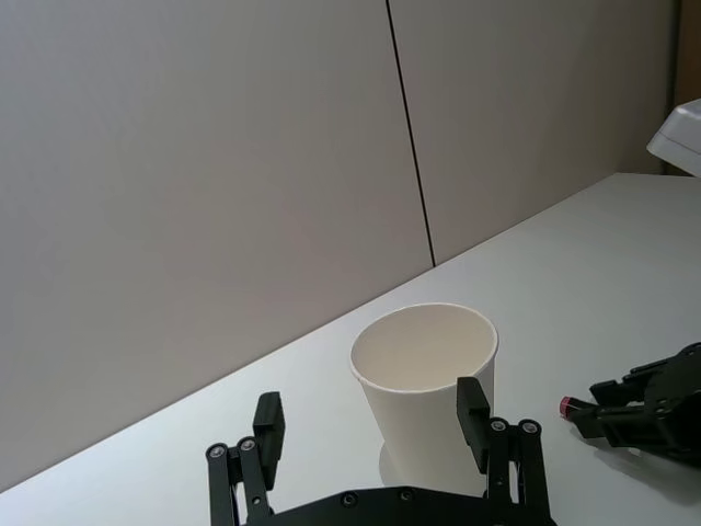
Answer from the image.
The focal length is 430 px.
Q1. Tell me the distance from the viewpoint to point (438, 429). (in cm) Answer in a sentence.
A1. The estimated depth of point (438, 429) from the camera is 22.3 cm.

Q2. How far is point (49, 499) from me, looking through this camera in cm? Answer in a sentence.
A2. The image puts point (49, 499) at a depth of 34.7 cm.

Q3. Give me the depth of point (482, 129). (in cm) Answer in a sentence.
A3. The distance between the lens and point (482, 129) is 56.1 cm.

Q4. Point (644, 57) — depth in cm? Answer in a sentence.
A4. From the lens, point (644, 57) is about 70.1 cm away.

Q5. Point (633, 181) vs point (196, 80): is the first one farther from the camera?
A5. yes

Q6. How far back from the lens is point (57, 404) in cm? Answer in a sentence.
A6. Point (57, 404) is at a depth of 37.5 cm.

